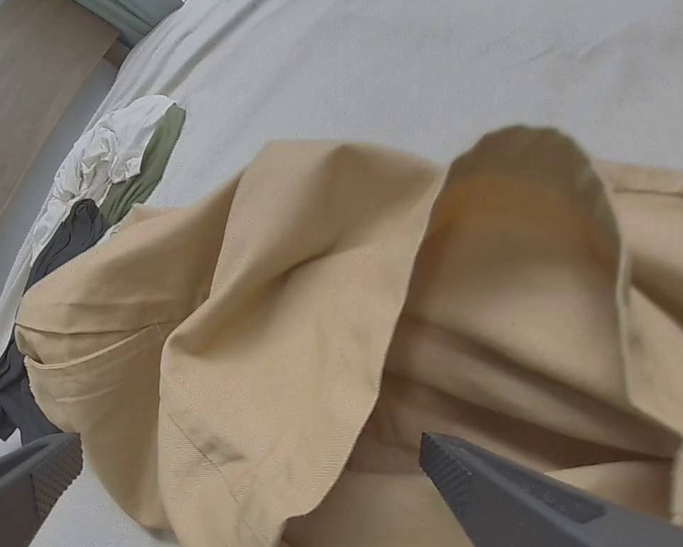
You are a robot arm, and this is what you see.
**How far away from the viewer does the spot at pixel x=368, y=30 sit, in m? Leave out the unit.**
0.289

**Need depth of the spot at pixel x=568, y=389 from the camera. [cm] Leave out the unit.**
11.3

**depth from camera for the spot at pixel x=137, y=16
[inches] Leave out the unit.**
37.4

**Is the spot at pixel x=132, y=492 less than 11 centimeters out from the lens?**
No.

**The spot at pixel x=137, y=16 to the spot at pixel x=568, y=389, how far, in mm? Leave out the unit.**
1450

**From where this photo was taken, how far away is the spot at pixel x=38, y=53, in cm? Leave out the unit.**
73.9

